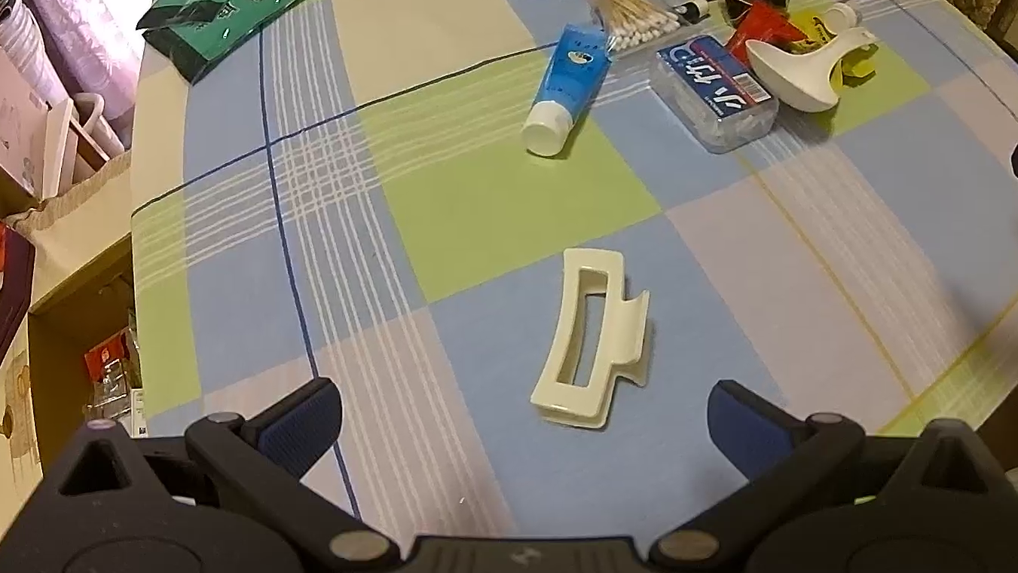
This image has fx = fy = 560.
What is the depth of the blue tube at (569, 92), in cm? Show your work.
Actual size ≈ 3.4 cm
Edge pixels: (542, 81), (589, 101)
Apparent size = √((589 - 542)² + (101 - 81)²) = 51 px
Depth = focal length · actual size / apparent size = 560 · 3.4 / 51 = 37.3 cm
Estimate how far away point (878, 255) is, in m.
0.295
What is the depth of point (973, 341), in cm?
25.6
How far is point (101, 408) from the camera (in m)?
0.525
